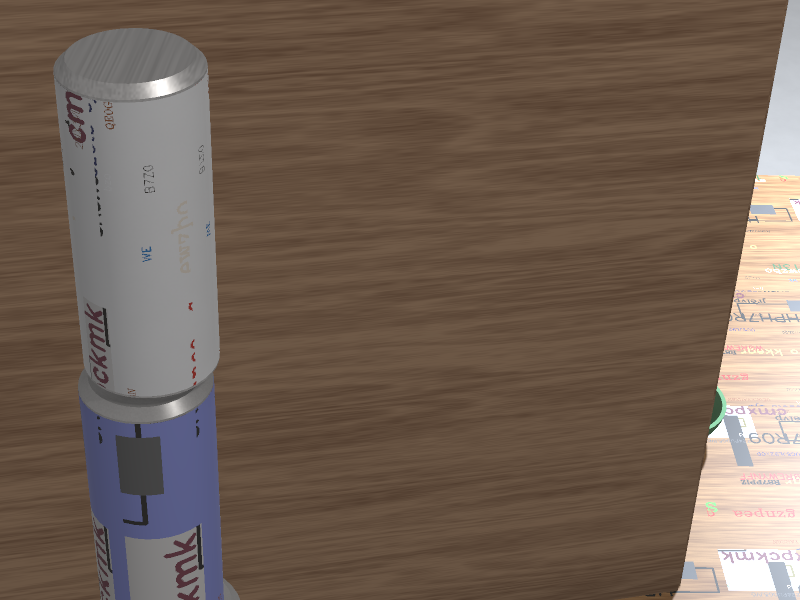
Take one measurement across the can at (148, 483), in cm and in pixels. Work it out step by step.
True size ≈ 5.2 cm
Edges: (89, 486), (218, 481)
Size in the image = sqrt((218 - 89)^2 + (486 - 481)^2) = 129 px
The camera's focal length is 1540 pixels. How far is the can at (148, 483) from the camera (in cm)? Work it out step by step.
Distance = focal length * true size / size in the image = 1540 * 5.2 / 129 = 62.1 cm
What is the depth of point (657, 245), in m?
0.816
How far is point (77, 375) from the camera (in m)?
0.780
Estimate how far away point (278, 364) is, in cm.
80.4
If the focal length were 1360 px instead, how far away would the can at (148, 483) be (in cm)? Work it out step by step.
Distance = focal length * true size / size in the image = 1360 * 5.2 / 129 = 54.8 cm
